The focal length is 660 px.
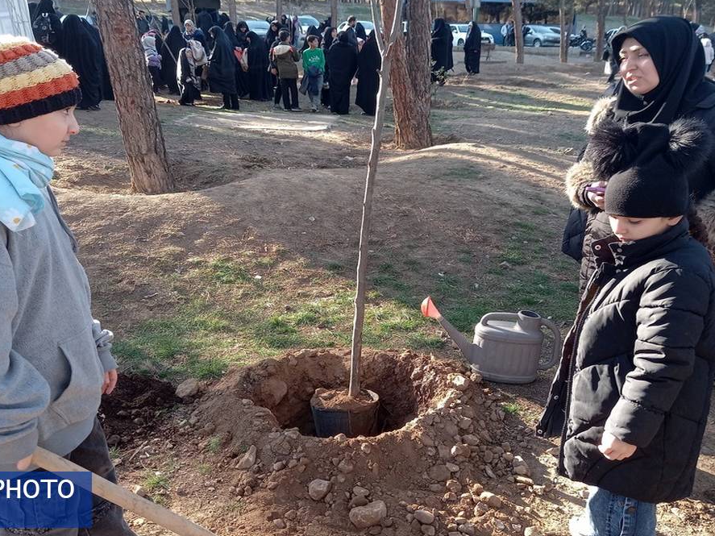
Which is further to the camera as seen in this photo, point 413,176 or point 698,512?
point 413,176

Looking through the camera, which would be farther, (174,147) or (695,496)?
(174,147)

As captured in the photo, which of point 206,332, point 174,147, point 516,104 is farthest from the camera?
point 516,104

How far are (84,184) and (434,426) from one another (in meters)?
5.55

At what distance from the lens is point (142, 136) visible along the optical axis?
21.2 ft

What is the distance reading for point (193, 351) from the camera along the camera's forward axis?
12.3ft

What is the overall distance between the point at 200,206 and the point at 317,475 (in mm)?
3363

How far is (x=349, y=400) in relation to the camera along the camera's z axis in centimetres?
312

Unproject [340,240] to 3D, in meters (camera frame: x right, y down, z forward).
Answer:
(-0.14, -0.22, 5.31)

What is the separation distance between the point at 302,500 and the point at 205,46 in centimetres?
1508

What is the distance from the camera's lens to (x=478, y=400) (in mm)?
3221

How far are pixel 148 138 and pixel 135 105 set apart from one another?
1.09 feet

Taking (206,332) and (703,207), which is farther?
(206,332)

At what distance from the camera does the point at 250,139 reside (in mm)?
9622

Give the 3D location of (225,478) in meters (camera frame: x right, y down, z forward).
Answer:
(-0.54, 0.86, 2.72)

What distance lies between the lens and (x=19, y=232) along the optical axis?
150cm

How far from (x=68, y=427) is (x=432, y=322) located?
8.81 feet

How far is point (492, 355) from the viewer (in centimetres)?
341

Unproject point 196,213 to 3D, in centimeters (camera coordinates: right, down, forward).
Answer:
(-132, -44, 542)

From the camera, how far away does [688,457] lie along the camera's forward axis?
1.90 metres

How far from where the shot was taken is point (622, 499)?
6.62 ft

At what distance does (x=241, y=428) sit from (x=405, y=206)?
11.1ft

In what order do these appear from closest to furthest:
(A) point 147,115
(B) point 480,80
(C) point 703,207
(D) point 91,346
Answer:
1. (D) point 91,346
2. (C) point 703,207
3. (A) point 147,115
4. (B) point 480,80
